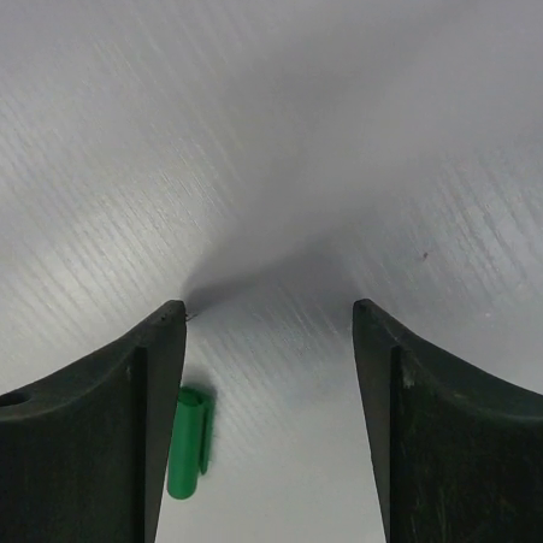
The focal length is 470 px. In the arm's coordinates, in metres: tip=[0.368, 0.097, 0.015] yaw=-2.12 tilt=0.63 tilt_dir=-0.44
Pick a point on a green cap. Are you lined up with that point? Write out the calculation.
Green cap: pixel (194, 419)
Going straight down, the gripper lands at: (269, 308)
Error right in the picture ~ -0.025 m
Error up in the picture ~ -0.038 m
Picture right, in the arm's axes = (cos(yaw), sin(yaw)) = (cos(-2.12), sin(-2.12)) = (-0.522, -0.853)
Picture up, in the arm's axes = (-sin(yaw), cos(yaw)) = (0.853, -0.522)
Move = error right * picture right + error up * picture up = -0.025 * (-0.522, -0.853) + (-0.038) * (0.853, -0.522) = (-0.019, 0.041) m
New position = tip + move = (0.368, 0.097) + (-0.019, 0.041) = (0.349, 0.138) m
Length of the move = sqrt((-0.019)**2 + 0.041**2) = 0.045 m
Lined up (within 0.02 m)? 0.045 >= 0.02, so no
